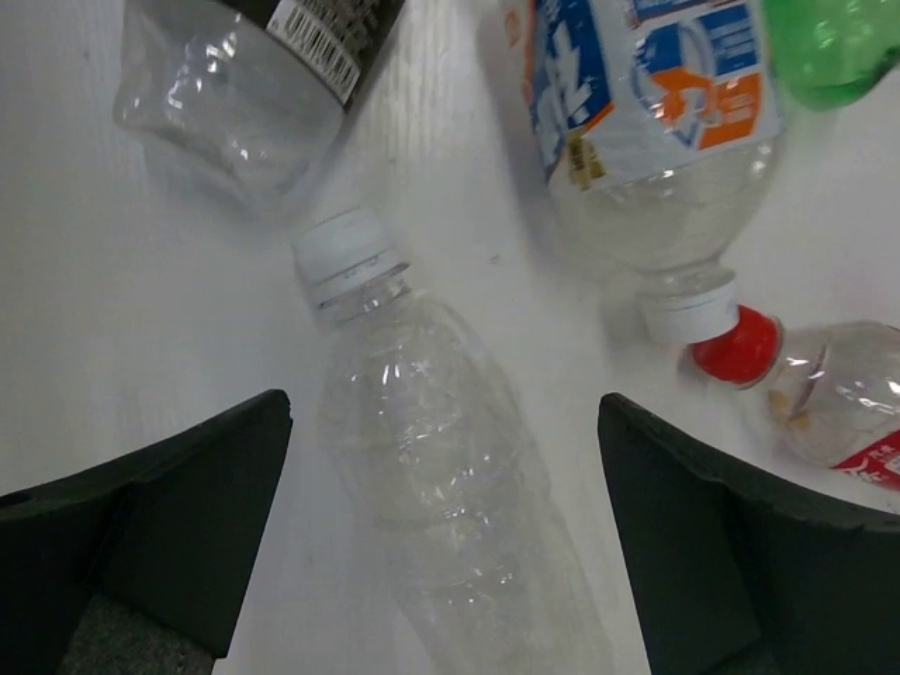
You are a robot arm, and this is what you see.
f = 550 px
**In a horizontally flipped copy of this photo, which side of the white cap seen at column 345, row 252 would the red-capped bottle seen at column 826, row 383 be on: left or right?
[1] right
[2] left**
[2] left

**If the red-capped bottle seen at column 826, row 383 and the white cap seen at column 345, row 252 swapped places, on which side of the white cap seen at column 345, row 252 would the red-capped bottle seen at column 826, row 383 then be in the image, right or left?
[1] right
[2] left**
[2] left

